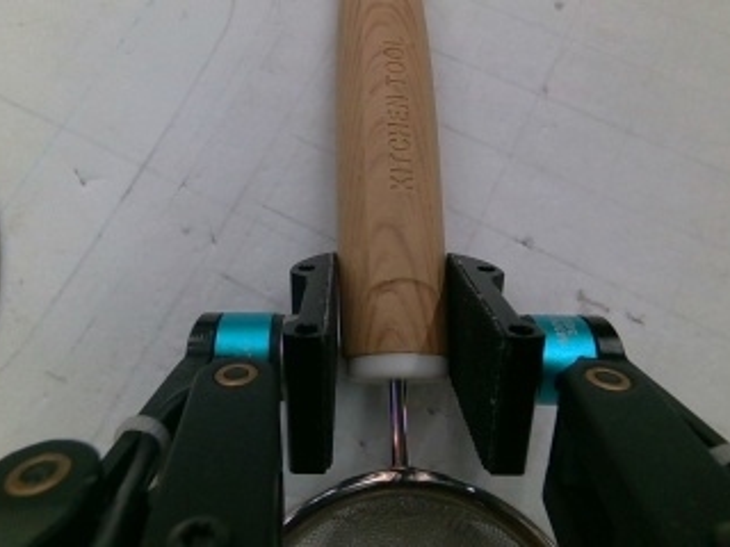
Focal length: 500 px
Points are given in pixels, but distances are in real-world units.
distance between pixel (553, 42) and pixel (80, 39)	0.126 meters.
distance from camera to pixel (589, 286)	0.116 meters.
the handle at (391, 137) camera range	0.093 meters.
distance camera to pixel (135, 267)	0.113 meters.
distance between the handle at (391, 137) and pixel (589, 286)	0.060 meters.
camera range to pixel (553, 42)	0.133 meters.
